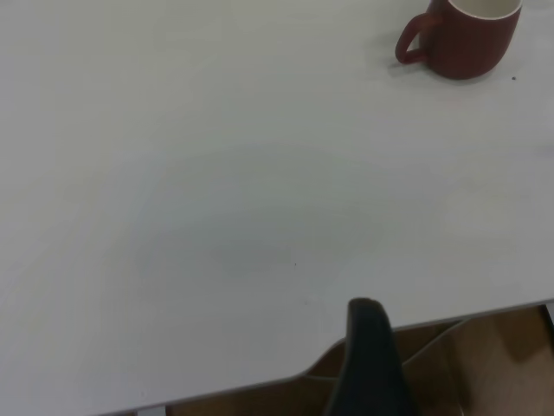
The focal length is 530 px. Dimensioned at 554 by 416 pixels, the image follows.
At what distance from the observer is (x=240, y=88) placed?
1.881 feet

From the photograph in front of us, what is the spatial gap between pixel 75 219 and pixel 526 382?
1.069 metres

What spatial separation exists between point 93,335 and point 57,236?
0.103 metres

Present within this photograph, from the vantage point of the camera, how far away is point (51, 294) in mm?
473

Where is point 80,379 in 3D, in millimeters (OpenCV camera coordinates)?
(-168, 136, 443)

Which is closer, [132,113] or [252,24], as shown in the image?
[132,113]

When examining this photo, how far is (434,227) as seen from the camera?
509mm

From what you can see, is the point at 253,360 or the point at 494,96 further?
the point at 494,96

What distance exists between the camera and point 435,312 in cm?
47.4

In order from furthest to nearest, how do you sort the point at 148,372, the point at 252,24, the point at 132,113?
the point at 252,24
the point at 132,113
the point at 148,372

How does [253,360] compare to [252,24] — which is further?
[252,24]

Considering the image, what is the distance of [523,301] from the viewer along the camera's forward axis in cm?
48.1

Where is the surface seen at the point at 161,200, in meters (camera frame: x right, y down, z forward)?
(-0.118, -0.013, 0.514)

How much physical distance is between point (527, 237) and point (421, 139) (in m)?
0.141

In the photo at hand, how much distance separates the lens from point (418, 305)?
47.6 centimetres

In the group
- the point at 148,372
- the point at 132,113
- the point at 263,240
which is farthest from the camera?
the point at 132,113

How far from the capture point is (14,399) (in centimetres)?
43.5

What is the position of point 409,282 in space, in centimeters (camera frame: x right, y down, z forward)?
(11.5, 6.2, 48.6)

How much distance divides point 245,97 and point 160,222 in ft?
0.545

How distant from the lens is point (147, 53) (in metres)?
0.591

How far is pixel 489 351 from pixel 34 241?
41.08 inches

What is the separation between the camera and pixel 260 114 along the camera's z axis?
1.836 feet

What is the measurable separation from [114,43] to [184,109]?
121mm
